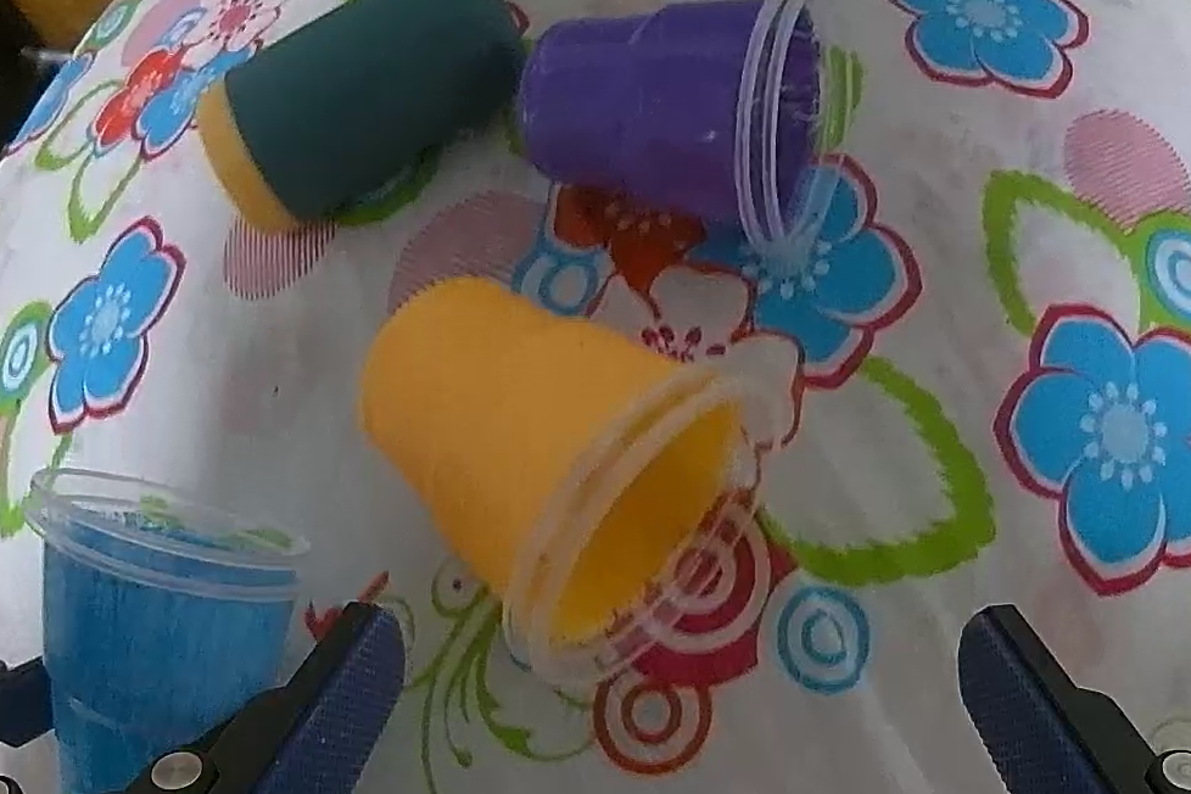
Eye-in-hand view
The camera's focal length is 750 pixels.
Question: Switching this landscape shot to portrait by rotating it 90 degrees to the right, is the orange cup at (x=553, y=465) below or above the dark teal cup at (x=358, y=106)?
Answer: Below

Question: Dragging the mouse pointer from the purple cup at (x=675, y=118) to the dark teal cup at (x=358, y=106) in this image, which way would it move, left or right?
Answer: Left

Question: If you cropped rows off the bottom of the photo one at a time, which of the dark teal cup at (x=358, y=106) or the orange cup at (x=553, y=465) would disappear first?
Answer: The orange cup

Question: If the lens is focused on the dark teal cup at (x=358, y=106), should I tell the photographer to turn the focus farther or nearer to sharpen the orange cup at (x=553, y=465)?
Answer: Nearer

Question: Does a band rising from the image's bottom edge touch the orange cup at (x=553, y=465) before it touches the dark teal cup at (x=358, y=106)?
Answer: Yes

